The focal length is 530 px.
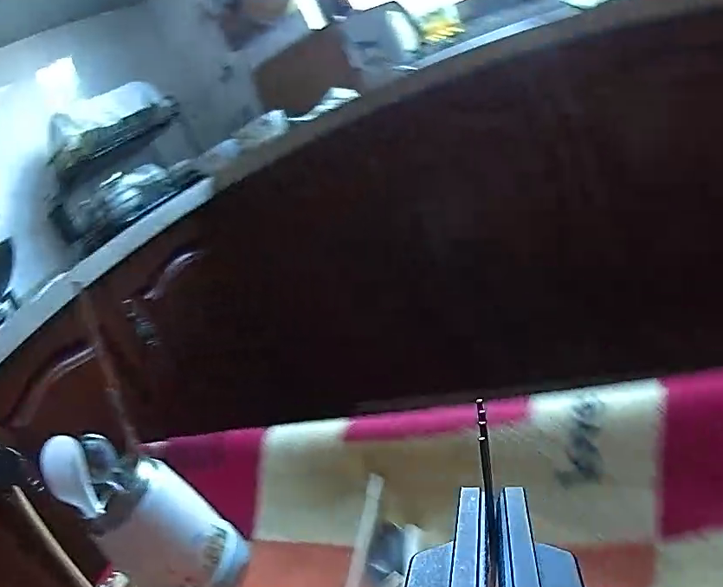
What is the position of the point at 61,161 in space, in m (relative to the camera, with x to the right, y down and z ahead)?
(-0.905, -0.410, 1.376)

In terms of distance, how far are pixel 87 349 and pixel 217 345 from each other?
0.338 meters

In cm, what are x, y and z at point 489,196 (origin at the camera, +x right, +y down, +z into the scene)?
(23.3, -18.6, 97.2)

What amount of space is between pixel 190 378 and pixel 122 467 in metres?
0.763

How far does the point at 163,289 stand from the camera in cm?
113.4

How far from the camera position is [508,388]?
120.2cm

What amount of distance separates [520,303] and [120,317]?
830 mm

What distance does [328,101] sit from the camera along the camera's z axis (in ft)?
4.018

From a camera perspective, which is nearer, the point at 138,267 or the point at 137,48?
the point at 138,267

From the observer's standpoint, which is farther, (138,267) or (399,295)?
(399,295)

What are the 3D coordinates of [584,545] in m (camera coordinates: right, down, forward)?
(0.124, 0.144, 0.261)

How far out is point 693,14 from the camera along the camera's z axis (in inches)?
24.40

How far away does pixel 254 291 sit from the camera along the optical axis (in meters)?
1.353

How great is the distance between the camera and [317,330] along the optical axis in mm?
1372

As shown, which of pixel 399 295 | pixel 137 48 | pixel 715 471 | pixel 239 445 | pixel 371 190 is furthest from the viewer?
pixel 137 48

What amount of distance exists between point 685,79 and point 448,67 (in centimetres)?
39.6

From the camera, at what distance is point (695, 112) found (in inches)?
27.61

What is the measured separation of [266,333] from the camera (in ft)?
4.456

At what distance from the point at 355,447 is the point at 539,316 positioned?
75.2cm

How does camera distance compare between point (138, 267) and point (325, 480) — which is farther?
point (138, 267)

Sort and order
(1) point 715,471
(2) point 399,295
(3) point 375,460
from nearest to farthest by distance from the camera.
(1) point 715,471
(3) point 375,460
(2) point 399,295

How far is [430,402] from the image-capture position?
135.2 centimetres

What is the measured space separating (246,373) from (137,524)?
36.29 inches
